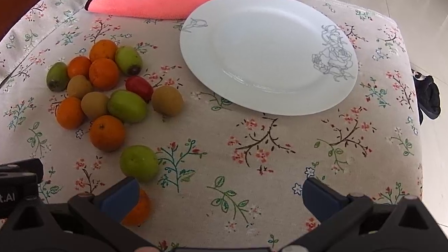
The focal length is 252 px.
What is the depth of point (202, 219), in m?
0.182
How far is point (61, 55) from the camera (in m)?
0.275
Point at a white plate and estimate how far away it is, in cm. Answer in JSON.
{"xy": [267, 55], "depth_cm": 26.9}
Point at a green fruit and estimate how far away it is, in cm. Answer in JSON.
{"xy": [139, 163], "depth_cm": 17.7}
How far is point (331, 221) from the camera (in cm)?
6.8
